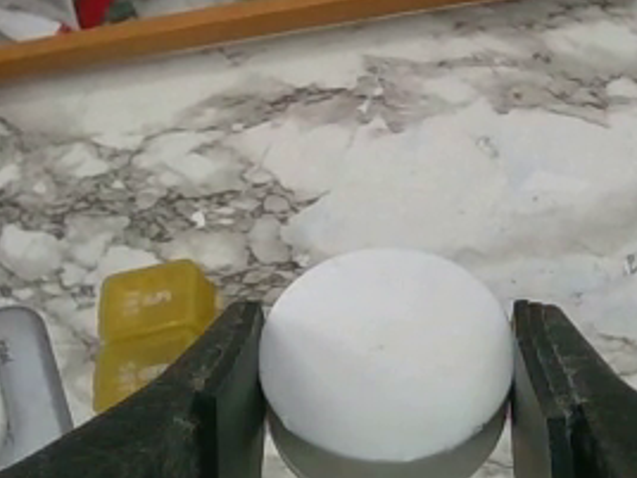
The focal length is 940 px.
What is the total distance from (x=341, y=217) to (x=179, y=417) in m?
0.291

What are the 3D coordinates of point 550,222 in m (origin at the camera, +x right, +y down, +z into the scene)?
(0.089, -0.006, 0.353)

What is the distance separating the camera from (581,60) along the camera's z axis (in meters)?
0.380

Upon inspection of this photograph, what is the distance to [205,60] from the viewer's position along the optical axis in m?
0.454

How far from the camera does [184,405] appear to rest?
4.02 inches

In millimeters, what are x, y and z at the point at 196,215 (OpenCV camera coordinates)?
(-52, -10, 413)

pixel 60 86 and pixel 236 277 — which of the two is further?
pixel 60 86

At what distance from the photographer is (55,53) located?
0.450 m

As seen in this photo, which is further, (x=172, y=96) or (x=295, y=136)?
(x=172, y=96)

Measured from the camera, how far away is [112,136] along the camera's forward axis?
45.2 cm

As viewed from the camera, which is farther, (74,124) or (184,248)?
(74,124)

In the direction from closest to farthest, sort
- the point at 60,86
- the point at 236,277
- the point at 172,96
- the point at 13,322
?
the point at 13,322, the point at 236,277, the point at 172,96, the point at 60,86

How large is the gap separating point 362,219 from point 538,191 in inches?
2.85

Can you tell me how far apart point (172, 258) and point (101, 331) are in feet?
0.160

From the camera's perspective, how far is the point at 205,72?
450mm

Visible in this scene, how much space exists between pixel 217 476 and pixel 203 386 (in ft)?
0.041

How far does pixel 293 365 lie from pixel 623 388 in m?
0.052

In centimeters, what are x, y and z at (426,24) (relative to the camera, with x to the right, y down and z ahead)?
(4.9, -9.7, 41.8)

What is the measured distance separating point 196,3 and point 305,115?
0.327 feet

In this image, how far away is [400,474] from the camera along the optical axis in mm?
130

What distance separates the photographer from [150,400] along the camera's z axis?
0.105 meters

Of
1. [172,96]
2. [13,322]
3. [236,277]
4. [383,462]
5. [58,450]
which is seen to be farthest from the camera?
[172,96]

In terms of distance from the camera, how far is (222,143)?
1.399ft
